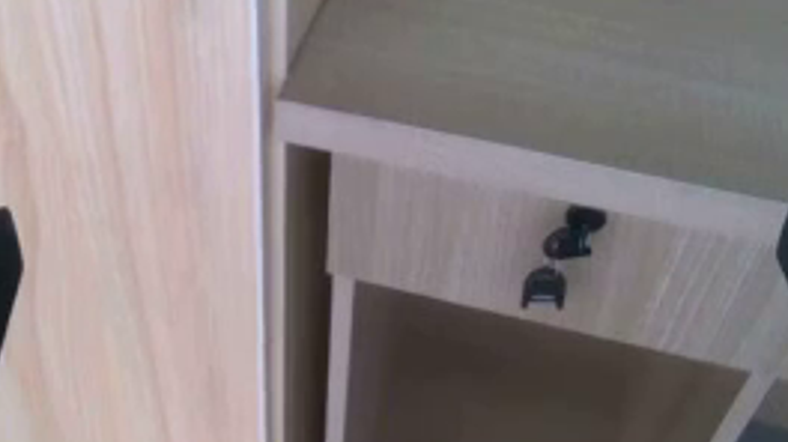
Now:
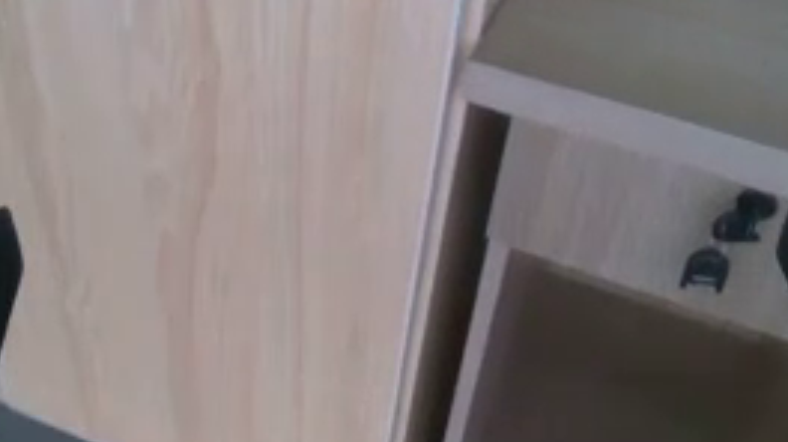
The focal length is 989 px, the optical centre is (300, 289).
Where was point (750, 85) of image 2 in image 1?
[565, 97]
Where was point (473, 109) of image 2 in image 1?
[291, 148]
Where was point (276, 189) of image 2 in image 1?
[105, 244]
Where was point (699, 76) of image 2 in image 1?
[514, 93]
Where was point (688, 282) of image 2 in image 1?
[528, 301]
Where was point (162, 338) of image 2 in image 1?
[18, 402]
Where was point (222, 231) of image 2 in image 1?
[58, 291]
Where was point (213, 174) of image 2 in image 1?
[38, 235]
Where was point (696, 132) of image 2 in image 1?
[514, 154]
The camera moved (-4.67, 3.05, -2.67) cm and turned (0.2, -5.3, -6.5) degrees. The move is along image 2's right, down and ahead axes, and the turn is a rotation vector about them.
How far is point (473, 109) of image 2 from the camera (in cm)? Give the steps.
Match in image 1: (291, 148)
Lens distortion: small
Without the rotation = (291, 148) rotated by (-0.2, 5.3, 6.5) degrees = (398, 156)
Shift in x = 398 - 473 = -75 px
Pixels from centre = 398 - 300 = 98 px
Depth = (focal length × move right - pixels from centre × move ahead) / shift = (989 × (-4.67) - 98 × (-2.67)) / (-75) = (-4618.63 - (-261.66)) / (-75) = -4356.97 / (-75) = 58.1 cm
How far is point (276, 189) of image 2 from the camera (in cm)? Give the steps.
Match in image 1: (105, 244)
Lens distortion: small
Without the rotation = (105, 244) rotated by (-0.2, 5.3, 6.5) degrees = (204, 232)
Shift in x = 204 - 276 = -72 px
Pixels from centre = 204 - 300 = -96 px
Depth = (focal length × move right - pixels from centre × move ahead) / shift = (989 × (-4.67) - (-96) × (-2.67)) / (-72) = (-4618.63 - 256.32) / (-72) = -4874.95 / (-72) = 67.7 cm
